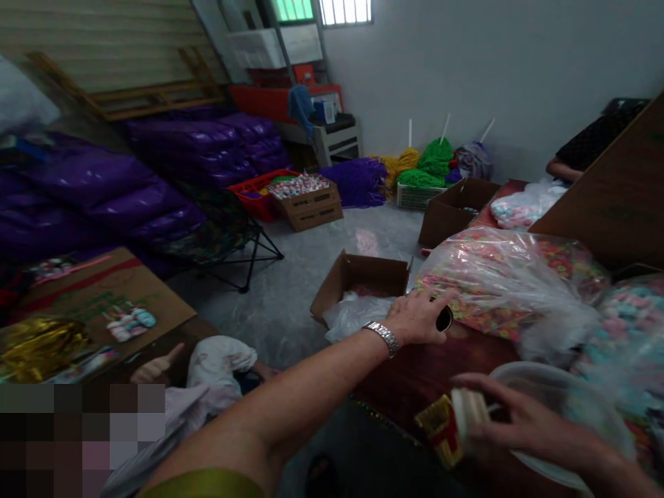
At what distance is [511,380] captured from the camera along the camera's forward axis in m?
0.349

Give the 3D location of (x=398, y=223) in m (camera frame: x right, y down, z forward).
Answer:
(0.540, -0.280, 1.724)

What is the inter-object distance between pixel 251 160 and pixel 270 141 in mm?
265

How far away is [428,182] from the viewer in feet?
4.969

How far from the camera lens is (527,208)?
593 mm

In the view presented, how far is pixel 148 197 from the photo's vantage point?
4.096ft

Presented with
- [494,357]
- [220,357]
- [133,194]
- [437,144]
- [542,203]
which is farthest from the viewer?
[437,144]

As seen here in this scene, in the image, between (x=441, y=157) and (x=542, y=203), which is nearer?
(x=542, y=203)

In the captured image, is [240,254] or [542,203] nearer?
[542,203]

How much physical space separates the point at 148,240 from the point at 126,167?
45.9 cm

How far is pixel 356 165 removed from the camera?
1904 millimetres

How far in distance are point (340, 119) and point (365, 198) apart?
2.968ft

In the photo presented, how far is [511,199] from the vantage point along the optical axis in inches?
26.60

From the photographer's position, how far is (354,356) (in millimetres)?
247

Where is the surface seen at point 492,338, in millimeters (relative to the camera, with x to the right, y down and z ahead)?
(327, 246, 399)

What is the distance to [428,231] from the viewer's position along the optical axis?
1.329 meters

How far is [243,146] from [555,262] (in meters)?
2.093

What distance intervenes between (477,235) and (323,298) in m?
0.654

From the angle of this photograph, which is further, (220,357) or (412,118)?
(412,118)

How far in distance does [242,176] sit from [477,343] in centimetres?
203.7

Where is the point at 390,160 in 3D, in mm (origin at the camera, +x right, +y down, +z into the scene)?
(553, -1105, 2021)

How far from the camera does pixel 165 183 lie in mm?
1288

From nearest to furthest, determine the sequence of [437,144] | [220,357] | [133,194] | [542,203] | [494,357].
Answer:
[494,357]
[542,203]
[220,357]
[133,194]
[437,144]
